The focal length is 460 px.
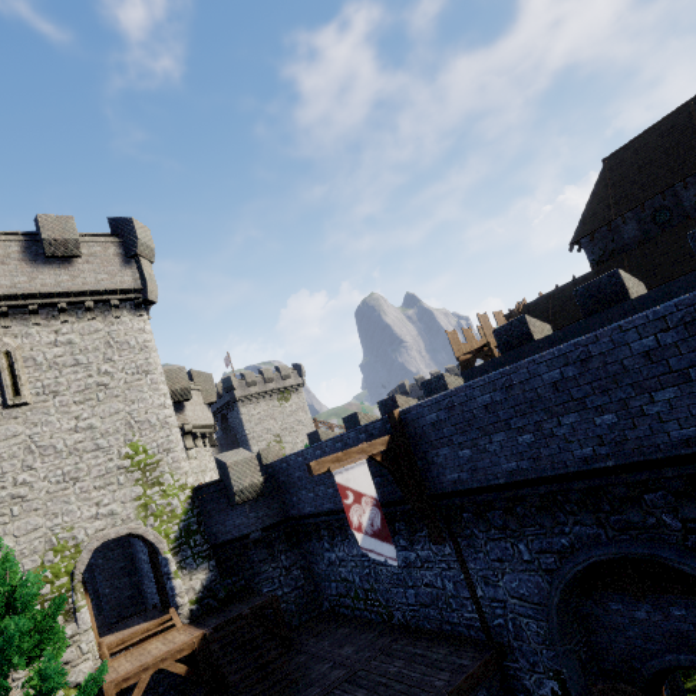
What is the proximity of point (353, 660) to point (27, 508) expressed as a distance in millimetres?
12684

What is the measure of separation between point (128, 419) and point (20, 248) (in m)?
8.19

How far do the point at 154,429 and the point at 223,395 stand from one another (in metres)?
39.0

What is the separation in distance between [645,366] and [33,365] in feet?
66.8

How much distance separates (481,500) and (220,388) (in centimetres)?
5039

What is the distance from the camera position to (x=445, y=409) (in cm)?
1222

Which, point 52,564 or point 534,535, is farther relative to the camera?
point 52,564

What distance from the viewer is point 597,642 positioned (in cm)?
1112

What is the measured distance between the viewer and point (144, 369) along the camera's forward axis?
67.0ft

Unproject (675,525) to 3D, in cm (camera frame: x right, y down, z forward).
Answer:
(634, 347, 867)

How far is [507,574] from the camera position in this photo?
11861 mm

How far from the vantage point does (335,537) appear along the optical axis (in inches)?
714

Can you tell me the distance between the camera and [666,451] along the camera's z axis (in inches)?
324

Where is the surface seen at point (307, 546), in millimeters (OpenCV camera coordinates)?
(-1786, 8916, 20030)

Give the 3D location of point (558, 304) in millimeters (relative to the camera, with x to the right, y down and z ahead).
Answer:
(16415, -3206, 35867)

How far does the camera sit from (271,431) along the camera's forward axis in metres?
57.8

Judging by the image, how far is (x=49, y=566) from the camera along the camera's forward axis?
16041 millimetres

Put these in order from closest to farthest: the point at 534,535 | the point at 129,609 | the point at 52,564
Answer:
the point at 534,535
the point at 52,564
the point at 129,609

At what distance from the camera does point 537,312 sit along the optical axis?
3747cm

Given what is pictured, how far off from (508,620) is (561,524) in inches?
144

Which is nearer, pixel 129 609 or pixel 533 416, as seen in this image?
pixel 533 416

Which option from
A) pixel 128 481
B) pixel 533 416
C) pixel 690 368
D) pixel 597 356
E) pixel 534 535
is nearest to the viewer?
pixel 690 368
